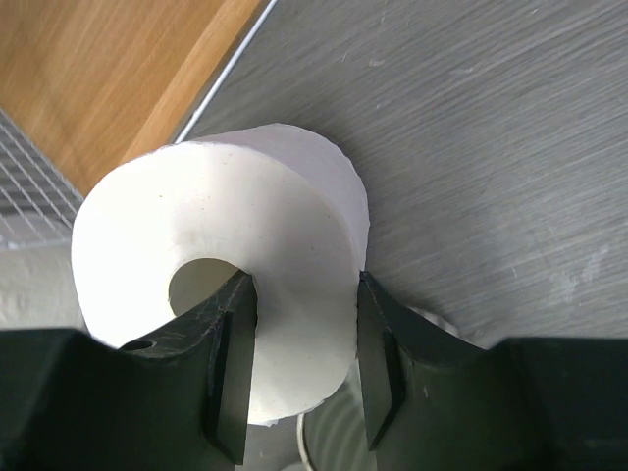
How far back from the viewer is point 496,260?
216mm

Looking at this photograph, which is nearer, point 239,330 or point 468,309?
point 239,330

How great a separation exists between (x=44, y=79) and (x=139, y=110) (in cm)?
8.5

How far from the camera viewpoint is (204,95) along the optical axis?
0.25 meters

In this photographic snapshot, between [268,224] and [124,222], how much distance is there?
5.0 cm

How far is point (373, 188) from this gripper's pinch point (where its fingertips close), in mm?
101

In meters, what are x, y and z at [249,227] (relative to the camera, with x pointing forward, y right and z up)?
(0.127, -0.022, 0.003)

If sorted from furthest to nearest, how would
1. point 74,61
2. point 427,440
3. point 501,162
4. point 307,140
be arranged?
1. point 74,61
2. point 501,162
3. point 307,140
4. point 427,440

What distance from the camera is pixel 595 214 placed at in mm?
200

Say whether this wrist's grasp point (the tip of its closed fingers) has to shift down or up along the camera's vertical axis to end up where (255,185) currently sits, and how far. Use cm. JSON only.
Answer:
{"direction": "up", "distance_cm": 3.4}

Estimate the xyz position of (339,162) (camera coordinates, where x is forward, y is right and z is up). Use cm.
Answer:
(19.4, 1.2, 3.7)

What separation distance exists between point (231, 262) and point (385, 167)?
129 millimetres

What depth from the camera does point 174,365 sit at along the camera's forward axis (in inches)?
2.37

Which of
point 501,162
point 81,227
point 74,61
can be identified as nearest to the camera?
point 81,227

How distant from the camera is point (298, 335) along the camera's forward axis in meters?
0.14

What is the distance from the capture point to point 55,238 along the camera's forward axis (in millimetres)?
240

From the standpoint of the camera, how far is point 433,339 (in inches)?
3.23

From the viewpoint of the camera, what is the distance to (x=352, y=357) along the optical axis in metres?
0.14

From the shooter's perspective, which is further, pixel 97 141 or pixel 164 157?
pixel 97 141

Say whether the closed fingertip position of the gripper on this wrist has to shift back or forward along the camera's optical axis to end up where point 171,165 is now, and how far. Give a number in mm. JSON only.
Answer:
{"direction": "back", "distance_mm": 27}

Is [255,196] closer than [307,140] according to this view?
Yes

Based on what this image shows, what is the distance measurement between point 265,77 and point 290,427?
23.7 centimetres

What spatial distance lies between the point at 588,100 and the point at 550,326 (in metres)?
0.12

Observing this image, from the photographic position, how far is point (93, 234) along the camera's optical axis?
0.13m

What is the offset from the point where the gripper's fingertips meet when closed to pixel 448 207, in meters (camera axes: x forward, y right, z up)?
(0.071, 0.079, 0.034)

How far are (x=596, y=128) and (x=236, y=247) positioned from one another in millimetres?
191

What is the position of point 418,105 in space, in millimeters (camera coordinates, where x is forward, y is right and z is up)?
(218, 59, 74)
